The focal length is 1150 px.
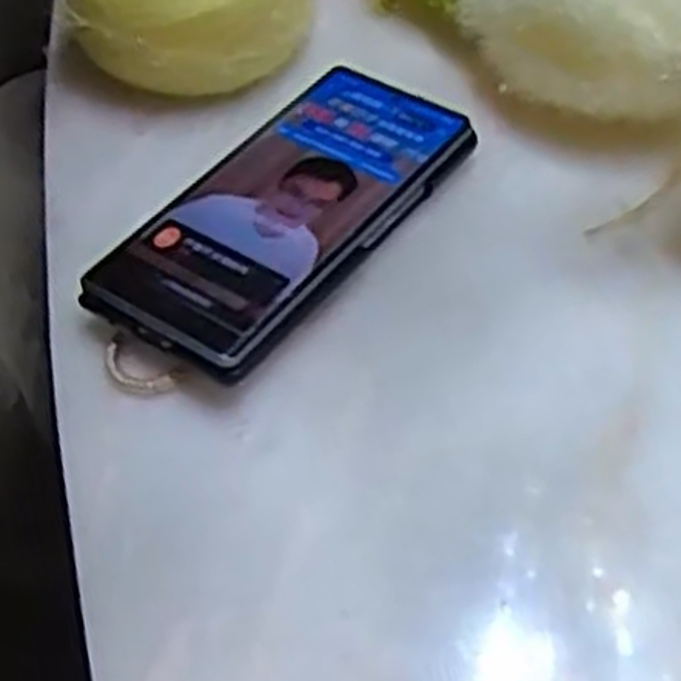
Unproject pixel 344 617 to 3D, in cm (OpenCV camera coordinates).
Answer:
(0.1, 8.7, 36.6)

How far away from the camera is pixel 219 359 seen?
0.40 metres

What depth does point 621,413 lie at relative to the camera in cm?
40.5

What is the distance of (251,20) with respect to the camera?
485 mm

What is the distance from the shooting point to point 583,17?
46.0cm

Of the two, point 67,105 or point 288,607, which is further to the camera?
point 67,105

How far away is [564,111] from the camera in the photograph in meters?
0.48

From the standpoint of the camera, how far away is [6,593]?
85.2 centimetres

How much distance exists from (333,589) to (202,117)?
23.3 cm

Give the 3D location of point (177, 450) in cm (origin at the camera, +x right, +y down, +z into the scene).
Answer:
(-5.7, 3.9, 40.8)

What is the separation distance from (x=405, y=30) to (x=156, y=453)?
26.1 centimetres

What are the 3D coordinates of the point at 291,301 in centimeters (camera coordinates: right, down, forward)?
(-1.8, -1.4, 42.1)

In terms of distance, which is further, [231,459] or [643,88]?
[643,88]

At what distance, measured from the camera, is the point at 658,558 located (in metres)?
0.37

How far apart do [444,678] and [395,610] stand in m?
0.03

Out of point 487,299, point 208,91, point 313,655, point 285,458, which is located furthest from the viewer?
point 208,91

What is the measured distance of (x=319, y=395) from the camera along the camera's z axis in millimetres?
417

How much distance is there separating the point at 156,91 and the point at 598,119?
19.6 centimetres

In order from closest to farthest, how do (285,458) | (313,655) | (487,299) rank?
(313,655) → (285,458) → (487,299)

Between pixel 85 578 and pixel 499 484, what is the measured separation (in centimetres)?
14.0

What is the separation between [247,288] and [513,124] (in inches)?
6.36

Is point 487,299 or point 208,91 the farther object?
point 208,91

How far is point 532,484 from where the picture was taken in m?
0.39
